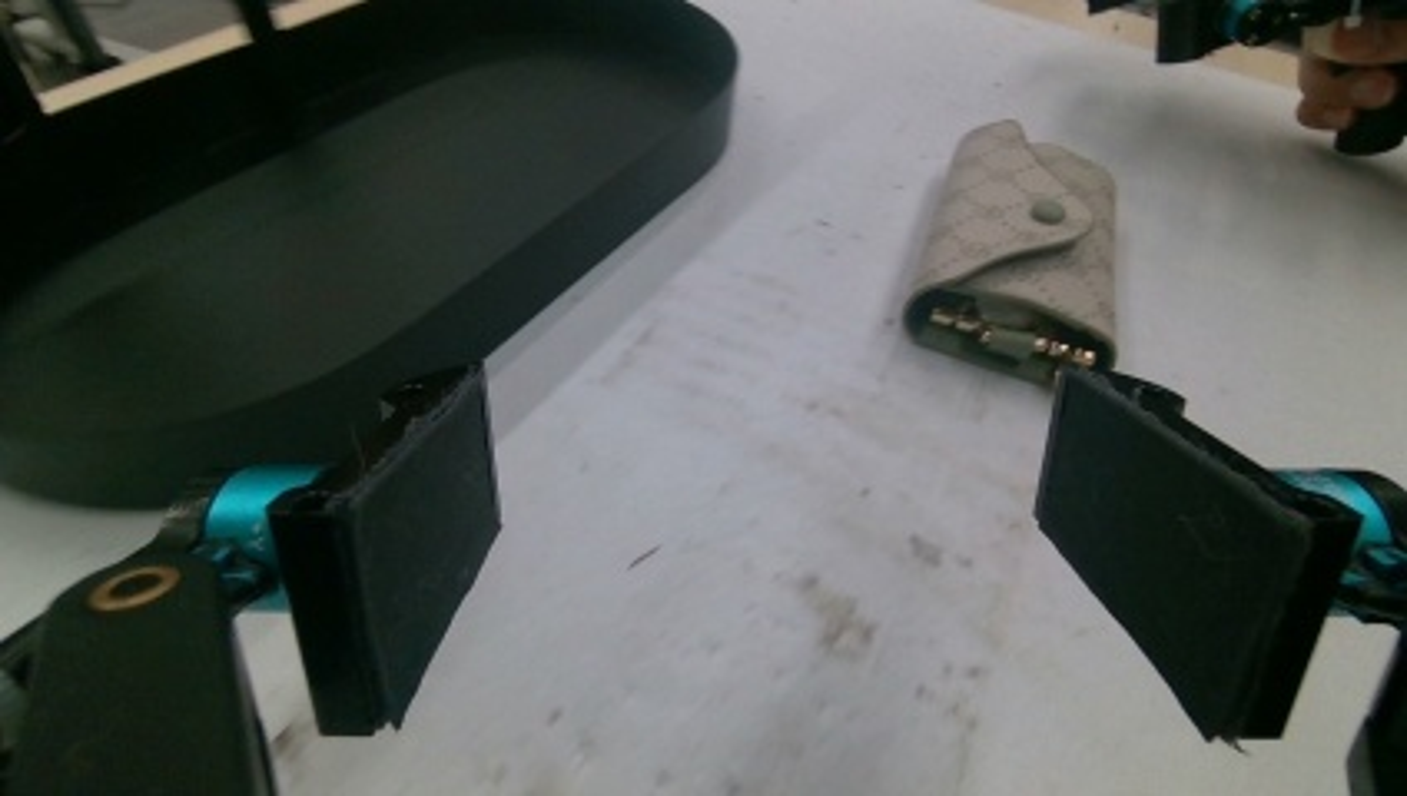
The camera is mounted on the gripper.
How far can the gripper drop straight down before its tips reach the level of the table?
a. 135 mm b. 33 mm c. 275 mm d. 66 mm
d
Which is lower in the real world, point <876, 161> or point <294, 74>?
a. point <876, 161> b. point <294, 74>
a
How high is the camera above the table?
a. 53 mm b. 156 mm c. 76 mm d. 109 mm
b
